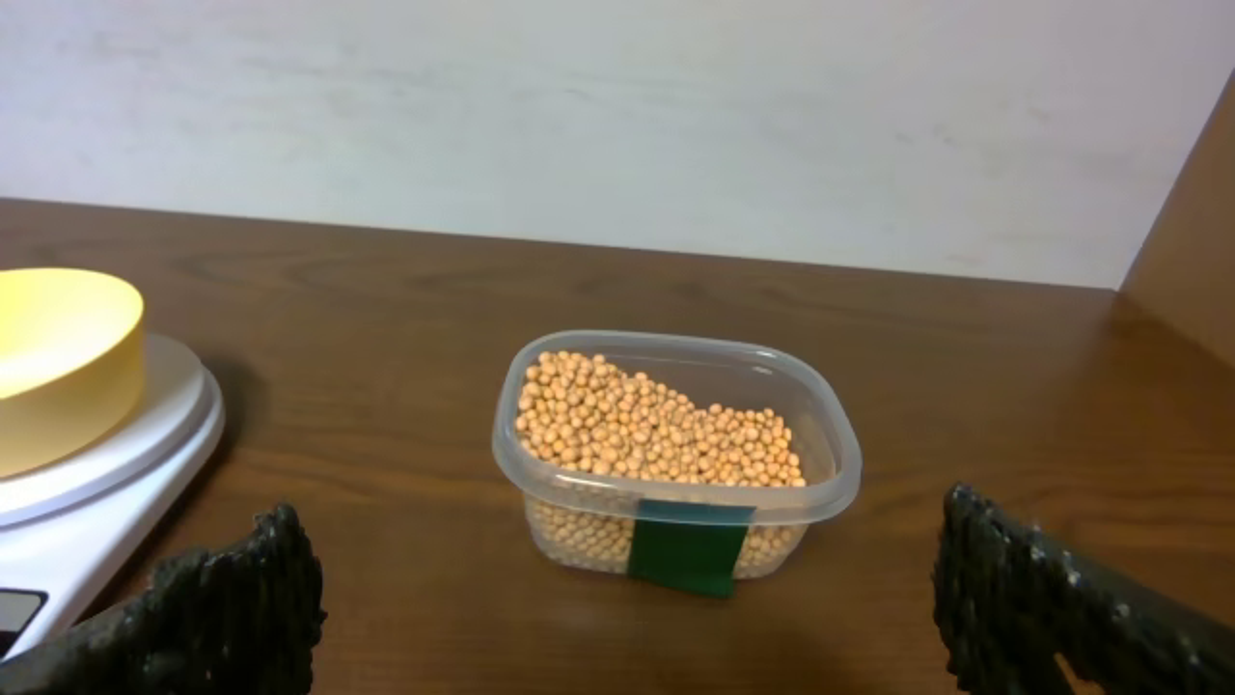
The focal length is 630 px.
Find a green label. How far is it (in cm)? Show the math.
Location: (689, 547)
Opposite edges: (633, 535), (740, 553)
Size in pixels = √((740 − 633)² + (553 − 535)²) = 109 px
Actual size ≈ 4.7 cm
Depth = focal length × actual size / size in pixels = 630 × 4.7 / 109 = 27.2 cm
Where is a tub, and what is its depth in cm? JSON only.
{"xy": [834, 475], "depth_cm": 26.0}
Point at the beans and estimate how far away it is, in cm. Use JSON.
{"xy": [657, 419], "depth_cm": 29.3}
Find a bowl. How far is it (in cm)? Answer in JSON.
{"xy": [58, 348], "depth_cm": 31.1}
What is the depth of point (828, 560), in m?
0.309
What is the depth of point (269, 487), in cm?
31.8
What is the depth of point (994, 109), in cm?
56.2
